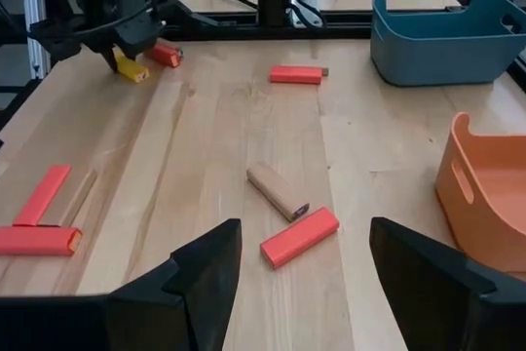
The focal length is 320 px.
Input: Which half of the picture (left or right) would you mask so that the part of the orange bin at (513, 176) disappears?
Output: right
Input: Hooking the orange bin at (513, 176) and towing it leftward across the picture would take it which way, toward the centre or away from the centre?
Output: toward the centre
